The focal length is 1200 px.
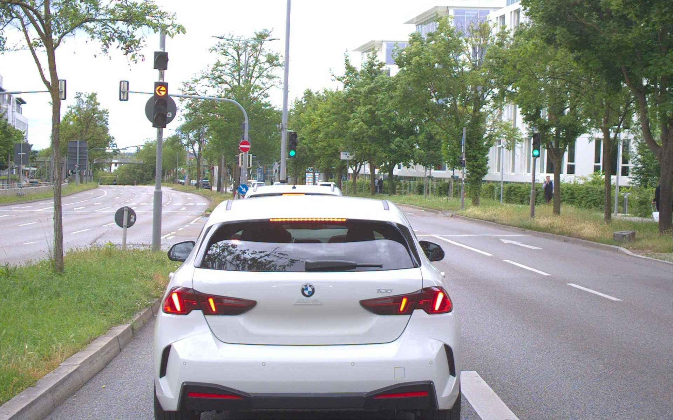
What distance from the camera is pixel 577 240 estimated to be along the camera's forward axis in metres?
33.3

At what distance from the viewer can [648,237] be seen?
3276cm

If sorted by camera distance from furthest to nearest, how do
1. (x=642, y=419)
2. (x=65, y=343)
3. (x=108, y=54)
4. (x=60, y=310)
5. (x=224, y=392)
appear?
1. (x=108, y=54)
2. (x=60, y=310)
3. (x=65, y=343)
4. (x=642, y=419)
5. (x=224, y=392)

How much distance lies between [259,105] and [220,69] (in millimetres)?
14712

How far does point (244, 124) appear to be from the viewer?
64.5 m

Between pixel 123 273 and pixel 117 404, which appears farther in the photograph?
pixel 123 273

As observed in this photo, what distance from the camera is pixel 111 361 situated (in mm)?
10166

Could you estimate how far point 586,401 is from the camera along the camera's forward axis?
8826 millimetres

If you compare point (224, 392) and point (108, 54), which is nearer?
point (224, 392)

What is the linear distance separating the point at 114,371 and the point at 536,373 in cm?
356

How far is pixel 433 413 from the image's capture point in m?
6.49

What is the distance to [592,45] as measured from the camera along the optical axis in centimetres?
3354

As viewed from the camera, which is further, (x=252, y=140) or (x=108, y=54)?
(x=252, y=140)

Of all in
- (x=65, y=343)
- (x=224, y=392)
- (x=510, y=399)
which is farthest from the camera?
(x=65, y=343)

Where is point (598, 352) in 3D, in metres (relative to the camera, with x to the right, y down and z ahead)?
(2.50, 1.38, 11.34)

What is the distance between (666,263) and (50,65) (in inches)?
557

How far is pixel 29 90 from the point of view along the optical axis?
190 feet

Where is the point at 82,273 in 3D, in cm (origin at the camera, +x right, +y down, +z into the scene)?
(-332, 89, 1579)

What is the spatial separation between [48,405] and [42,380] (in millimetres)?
745

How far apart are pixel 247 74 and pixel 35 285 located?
62203 mm

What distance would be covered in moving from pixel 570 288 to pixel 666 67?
1405 cm

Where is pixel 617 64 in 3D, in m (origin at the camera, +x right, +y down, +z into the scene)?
(7.83, -3.88, 33.26)

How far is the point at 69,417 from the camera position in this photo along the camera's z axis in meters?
8.08
